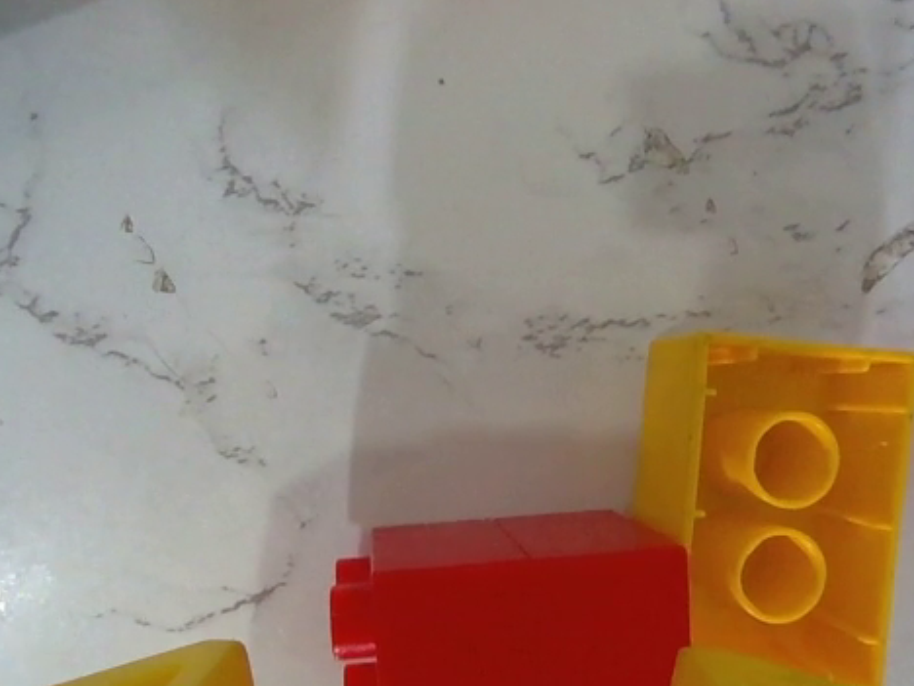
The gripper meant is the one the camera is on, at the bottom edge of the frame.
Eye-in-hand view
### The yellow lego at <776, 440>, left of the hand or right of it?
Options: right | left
right

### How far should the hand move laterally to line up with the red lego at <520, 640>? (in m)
0.007 m right

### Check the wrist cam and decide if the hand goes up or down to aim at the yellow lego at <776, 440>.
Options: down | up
up

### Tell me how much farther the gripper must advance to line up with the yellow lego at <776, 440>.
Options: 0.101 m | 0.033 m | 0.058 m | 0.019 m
0.033 m

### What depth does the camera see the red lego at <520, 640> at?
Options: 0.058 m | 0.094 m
0.094 m

